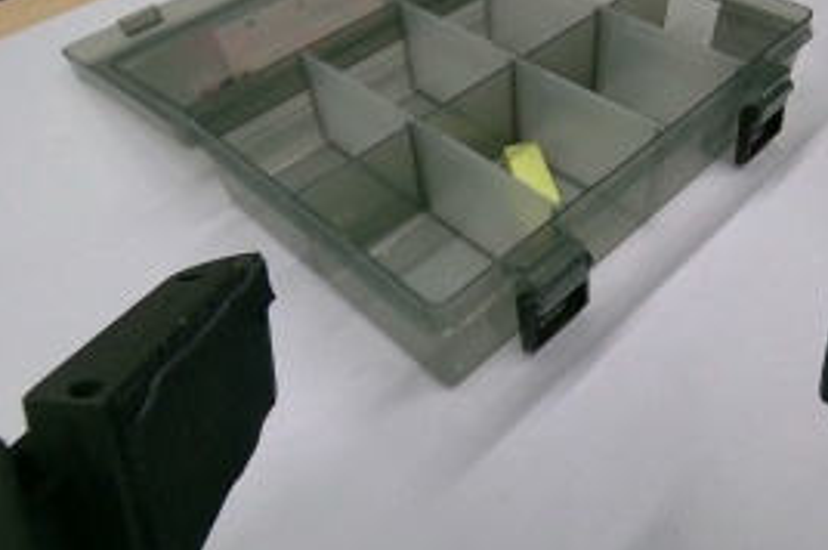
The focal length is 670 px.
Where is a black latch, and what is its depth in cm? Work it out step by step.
Position in the image: (554, 282)
Endpoints: (520, 326), (589, 256)
Span in pixels = sqrt((589 - 520)^2 + (326 - 256)^2) = 98 px
Physical span: about 2.9 cm
Distance = focal length * physical span / span in pixels = 670 * 2.9 / 98 = 19.8 cm
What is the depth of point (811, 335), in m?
0.21
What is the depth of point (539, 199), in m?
0.19
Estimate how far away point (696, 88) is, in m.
0.25
